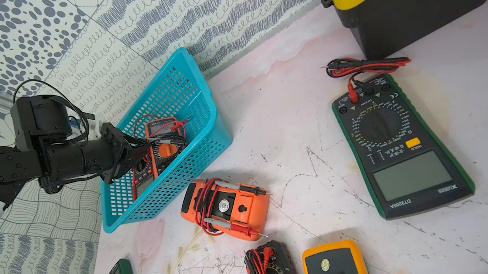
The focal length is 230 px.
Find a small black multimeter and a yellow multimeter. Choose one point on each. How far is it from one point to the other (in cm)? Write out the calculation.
Small black multimeter: pixel (416, 178), depth ≈ 25.9 cm
Yellow multimeter: pixel (332, 258), depth ≈ 28.0 cm
Offset across the image ≈ 12.3 cm
Depth offset = 28.0 - 25.9 = 2.1 cm
Straight-line distance = sqrt(offset across the image^2 + depth offset^2) = sqrt(12.3^2 + 2.1^2) = 12.5 cm
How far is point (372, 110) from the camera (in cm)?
31.0
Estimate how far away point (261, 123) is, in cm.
45.3
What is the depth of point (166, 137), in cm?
50.1
